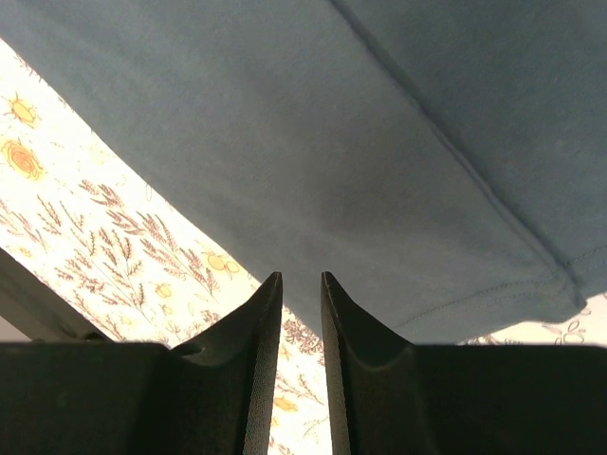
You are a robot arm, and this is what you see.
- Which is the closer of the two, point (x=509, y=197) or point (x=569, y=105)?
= point (x=569, y=105)
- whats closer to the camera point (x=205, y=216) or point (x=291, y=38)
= point (x=291, y=38)
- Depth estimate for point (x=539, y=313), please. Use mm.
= 169
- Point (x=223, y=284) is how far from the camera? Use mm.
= 234
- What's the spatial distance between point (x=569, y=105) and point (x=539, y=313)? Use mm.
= 94
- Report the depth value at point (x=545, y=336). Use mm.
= 176
